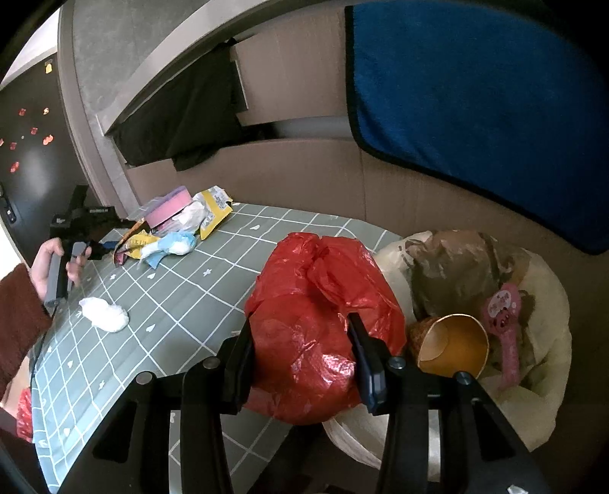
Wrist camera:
Query: Can you estimate how far the grid-patterned tablecloth near <183, 304> is from pixel <298, 144>? Reply in plain English. (Use "skip" if it's out of view.)
Result: roughly 236 mm
Query: Is it the red plastic bag or pixel <243, 181> that's closer to the camera? Reply in plain English. (Use "skip" if it's out of view.)
Result: Looks like the red plastic bag.
Query: What's the distance from my viewpoint to pixel <321, 425>? Reply in plain English.
Result: Its depth is about 146 mm.
